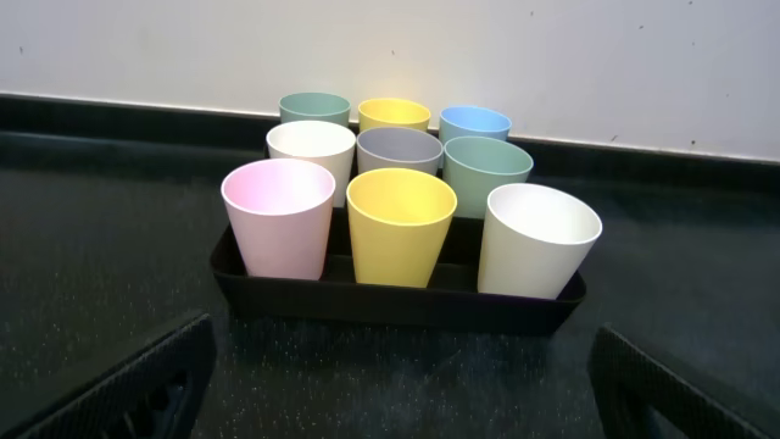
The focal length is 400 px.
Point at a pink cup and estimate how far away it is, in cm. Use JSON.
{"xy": [277, 189], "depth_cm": 29.6}
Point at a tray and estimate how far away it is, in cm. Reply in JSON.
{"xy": [445, 305], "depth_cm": 26.4}
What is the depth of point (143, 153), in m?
0.47
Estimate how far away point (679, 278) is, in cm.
36.2
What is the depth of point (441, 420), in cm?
23.1
